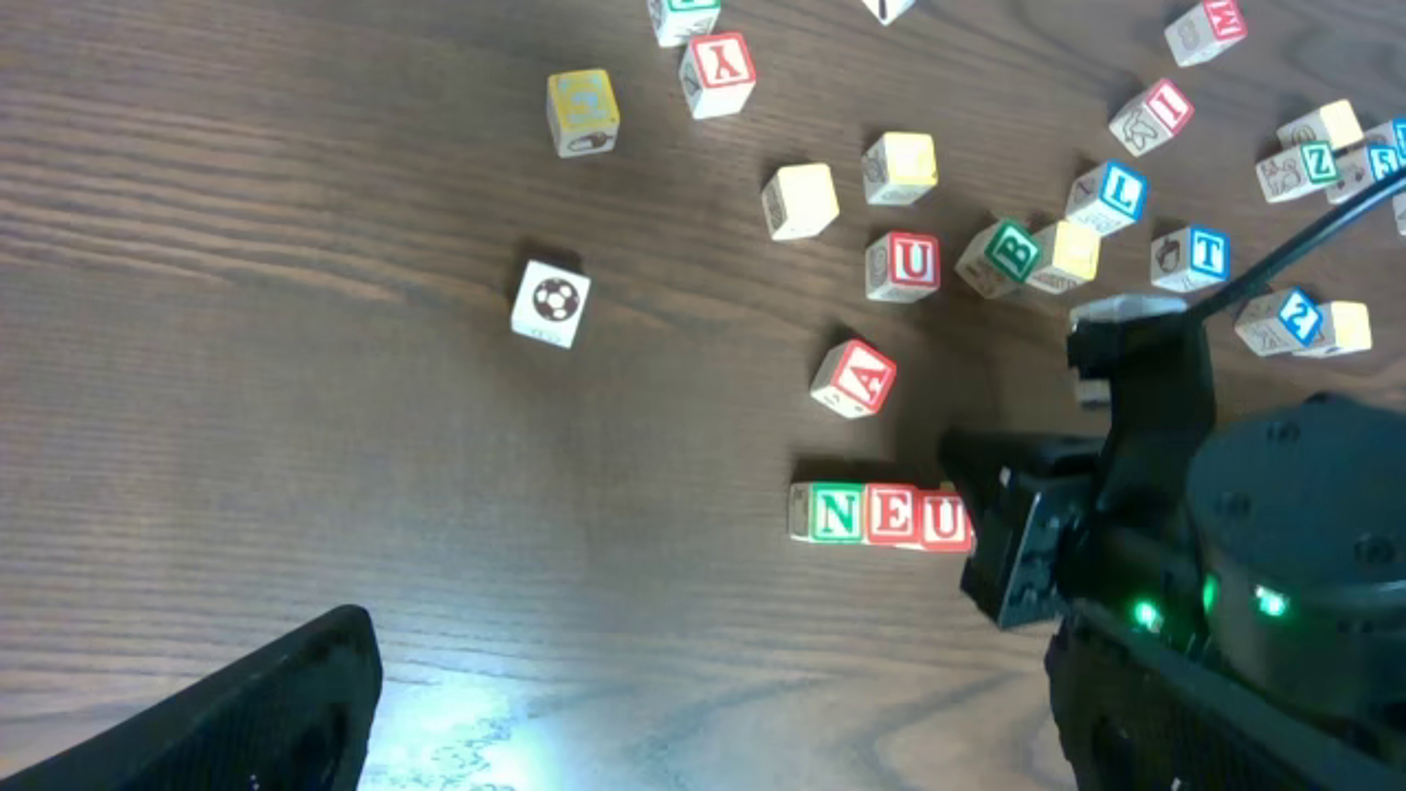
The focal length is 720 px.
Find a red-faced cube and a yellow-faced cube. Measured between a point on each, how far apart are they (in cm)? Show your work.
Red-faced cube: at (901, 260), depth ≈ 38.8 cm
Yellow-faced cube: at (583, 110), depth ≈ 35.5 cm
Difference across the image ≈ 18.1 cm
Depth difference = 38.8 - 35.5 = 3.3 cm
Straight-line distance = sqrt(difference across the image^2 + depth difference^2) = sqrt(18.1^2 + 3.3^2) = 18.4 cm
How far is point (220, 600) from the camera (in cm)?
31.4
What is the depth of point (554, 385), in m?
0.36
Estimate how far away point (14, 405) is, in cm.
30.5
